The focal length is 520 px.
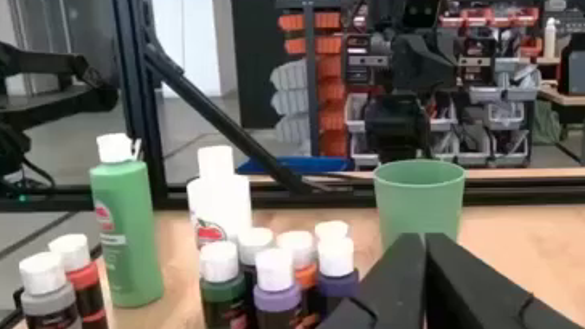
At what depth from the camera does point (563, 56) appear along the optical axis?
6.691 feet

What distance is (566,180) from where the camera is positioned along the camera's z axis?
731mm

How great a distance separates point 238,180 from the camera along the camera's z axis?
435 millimetres

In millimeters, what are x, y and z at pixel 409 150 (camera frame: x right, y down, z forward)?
(165, -20, 722)

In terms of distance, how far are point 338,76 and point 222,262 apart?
2.390 metres

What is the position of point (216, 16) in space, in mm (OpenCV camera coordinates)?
(-677, -1356, 4945)

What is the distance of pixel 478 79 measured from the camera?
2.174m

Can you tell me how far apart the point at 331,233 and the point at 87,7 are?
16.719 ft

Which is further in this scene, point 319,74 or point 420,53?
point 319,74

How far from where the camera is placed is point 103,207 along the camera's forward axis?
1.640ft

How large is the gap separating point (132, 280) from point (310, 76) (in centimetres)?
227.5

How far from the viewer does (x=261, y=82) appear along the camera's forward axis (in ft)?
15.002

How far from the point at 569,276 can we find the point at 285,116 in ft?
8.059

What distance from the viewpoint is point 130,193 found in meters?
0.498

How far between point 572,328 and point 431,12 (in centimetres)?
55.6

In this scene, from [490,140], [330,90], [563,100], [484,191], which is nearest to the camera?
[484,191]

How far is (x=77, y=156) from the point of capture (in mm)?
4128

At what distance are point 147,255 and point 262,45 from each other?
415.1 cm

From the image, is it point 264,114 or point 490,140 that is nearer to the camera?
point 490,140

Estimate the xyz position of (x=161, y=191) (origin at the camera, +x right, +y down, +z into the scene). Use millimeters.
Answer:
(-187, 40, 799)

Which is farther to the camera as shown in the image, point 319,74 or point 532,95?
point 319,74

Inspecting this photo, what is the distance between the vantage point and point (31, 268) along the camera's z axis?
397 millimetres

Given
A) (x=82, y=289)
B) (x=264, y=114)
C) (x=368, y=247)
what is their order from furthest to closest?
(x=264, y=114) → (x=368, y=247) → (x=82, y=289)
